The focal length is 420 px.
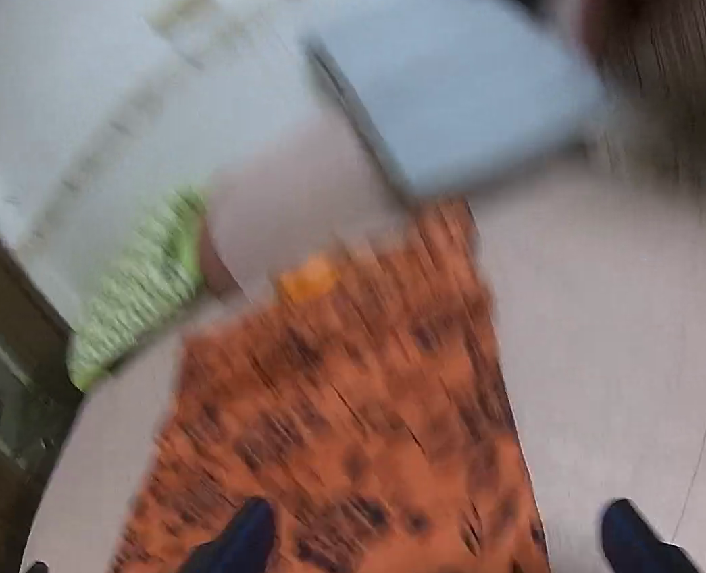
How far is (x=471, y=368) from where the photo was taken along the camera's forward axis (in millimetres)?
333

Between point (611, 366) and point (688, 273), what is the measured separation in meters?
0.144

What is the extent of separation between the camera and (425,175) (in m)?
0.578

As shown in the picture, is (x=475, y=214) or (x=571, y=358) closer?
(x=571, y=358)

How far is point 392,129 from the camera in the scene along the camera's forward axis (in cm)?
59.8

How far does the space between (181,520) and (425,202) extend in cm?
50.9

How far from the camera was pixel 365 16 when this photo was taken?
0.718 metres

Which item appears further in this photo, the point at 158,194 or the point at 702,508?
the point at 158,194

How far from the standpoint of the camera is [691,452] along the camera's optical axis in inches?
7.07

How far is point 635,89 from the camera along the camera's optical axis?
485mm

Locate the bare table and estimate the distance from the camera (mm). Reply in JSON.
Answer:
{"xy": [698, 376], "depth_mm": 218}

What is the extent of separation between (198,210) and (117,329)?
32.5cm

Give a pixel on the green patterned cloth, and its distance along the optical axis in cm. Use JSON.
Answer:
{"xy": [137, 289], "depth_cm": 85.6}

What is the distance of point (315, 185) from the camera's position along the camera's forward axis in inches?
30.08

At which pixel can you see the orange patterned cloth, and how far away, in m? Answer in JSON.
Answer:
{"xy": [346, 430], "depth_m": 0.352}

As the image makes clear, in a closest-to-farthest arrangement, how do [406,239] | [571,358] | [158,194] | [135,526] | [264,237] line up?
[571,358], [135,526], [406,239], [264,237], [158,194]

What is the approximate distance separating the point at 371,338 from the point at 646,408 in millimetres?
283

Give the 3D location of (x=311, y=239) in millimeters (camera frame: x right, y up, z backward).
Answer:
(-80, 88, -783)

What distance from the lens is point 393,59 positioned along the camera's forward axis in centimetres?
63.2

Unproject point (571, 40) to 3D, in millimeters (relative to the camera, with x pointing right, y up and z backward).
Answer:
(323, 431, -536)
